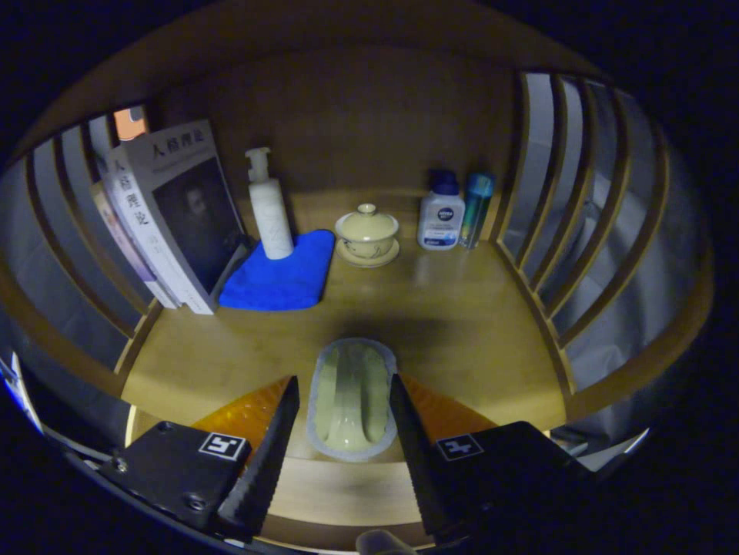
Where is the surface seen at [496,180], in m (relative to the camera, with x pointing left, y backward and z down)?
(-0.194, -0.309, -0.165)

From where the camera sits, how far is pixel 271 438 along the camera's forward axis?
73mm

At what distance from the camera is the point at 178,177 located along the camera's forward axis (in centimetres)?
19.7

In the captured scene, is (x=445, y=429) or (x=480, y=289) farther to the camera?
(x=480, y=289)

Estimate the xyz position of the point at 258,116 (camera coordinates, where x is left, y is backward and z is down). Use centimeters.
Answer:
(14.2, -23.6, -25.1)

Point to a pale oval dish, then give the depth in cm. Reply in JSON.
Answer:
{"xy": [352, 400], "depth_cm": 15.4}

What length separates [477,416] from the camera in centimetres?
8.7

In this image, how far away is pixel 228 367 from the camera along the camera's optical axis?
22.3cm

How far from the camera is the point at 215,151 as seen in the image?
262 mm

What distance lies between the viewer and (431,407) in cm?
10.3

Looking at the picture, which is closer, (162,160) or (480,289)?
(162,160)

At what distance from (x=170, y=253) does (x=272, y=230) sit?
0.153m

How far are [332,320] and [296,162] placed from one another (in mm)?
248

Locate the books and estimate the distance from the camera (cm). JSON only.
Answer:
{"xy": [174, 216], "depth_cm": 20.2}

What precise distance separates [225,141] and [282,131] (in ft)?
0.295

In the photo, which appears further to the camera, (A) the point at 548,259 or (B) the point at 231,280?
(B) the point at 231,280

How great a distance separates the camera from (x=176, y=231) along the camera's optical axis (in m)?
0.210

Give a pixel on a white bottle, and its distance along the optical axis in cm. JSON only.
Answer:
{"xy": [442, 220], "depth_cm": 33.0}

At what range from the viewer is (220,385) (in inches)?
8.04

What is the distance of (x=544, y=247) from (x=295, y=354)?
0.327 metres
